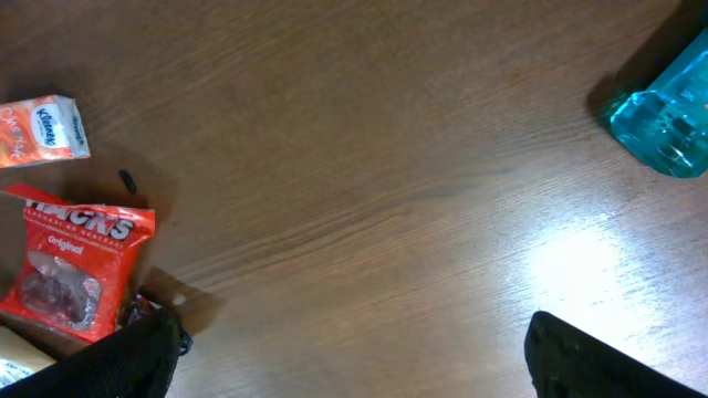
If a flashlight at the orange packet located at x=42, y=137 were aimed straight at the teal bottle located at x=659, y=119, which way across the photo would its beam point, right or left?
right
Is the orange packet located at x=42, y=137 lost if only the left half of the frame is kept?
no
